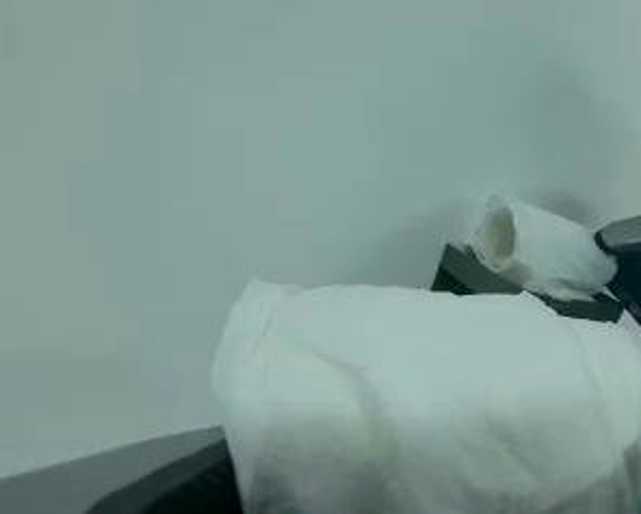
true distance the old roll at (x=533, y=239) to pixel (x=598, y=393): 14.8 centimeters
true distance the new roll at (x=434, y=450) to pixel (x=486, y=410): 1.7 centimeters
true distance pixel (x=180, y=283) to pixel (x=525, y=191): 28.5 centimeters
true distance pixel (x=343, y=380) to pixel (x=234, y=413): 3.2 centimeters
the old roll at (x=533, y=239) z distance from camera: 18.5 centimeters
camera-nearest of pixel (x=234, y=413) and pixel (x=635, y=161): pixel (x=234, y=413)
